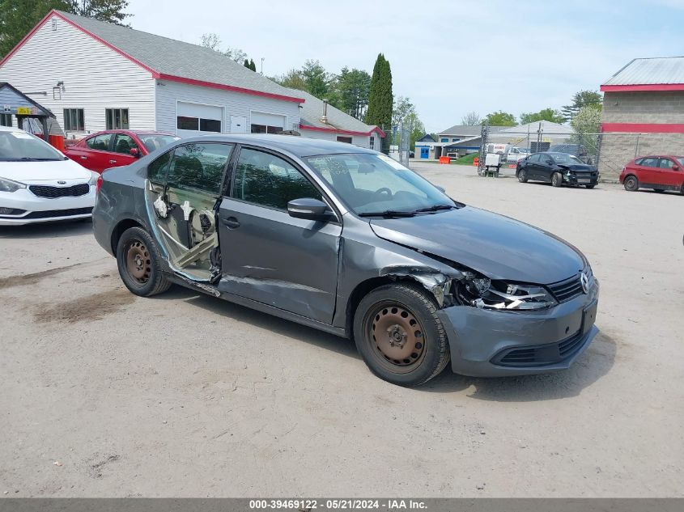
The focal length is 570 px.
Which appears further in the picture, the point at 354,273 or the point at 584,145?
the point at 584,145

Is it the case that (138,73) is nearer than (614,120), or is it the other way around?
(138,73)

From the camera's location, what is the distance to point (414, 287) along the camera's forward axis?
3.81m

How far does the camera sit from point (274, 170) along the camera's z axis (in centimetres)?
469

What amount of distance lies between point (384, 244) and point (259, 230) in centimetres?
114

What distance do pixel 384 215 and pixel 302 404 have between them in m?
1.53

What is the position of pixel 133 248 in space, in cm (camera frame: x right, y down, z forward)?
(-207, -7, 564)

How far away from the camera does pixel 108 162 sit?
12562 millimetres

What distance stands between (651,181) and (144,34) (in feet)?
77.1

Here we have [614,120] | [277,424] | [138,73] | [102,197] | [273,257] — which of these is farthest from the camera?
[614,120]

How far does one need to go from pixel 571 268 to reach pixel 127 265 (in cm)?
420

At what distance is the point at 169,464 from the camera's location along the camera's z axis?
2.98 m

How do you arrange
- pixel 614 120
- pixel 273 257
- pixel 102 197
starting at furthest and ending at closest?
pixel 614 120, pixel 102 197, pixel 273 257

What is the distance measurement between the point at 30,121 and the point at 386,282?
24.6 metres

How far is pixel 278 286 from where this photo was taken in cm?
449

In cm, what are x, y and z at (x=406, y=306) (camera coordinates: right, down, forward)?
(43, 34, 380)

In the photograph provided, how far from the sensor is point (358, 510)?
268cm

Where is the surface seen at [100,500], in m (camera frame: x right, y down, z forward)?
(-1.15, 1.16, 2.70)

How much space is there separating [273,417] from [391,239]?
1.43 m

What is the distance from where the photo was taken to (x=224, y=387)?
3871 millimetres

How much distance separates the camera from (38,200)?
28.3ft

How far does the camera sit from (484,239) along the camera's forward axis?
4.07 m

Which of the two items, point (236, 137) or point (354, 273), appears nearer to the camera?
point (354, 273)
